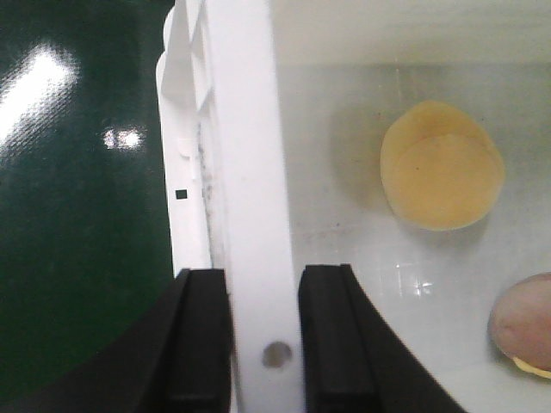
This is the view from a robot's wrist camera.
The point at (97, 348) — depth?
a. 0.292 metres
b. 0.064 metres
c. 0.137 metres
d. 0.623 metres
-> a. 0.292 metres
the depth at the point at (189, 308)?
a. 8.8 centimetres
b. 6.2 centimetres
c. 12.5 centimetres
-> a. 8.8 centimetres
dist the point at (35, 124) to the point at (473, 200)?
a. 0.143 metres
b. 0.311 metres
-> b. 0.311 metres
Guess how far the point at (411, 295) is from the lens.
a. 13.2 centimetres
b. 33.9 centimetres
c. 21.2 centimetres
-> b. 33.9 centimetres
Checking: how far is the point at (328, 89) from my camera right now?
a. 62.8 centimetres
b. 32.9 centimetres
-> b. 32.9 centimetres
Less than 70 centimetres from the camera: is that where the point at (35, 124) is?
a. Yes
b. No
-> a. Yes
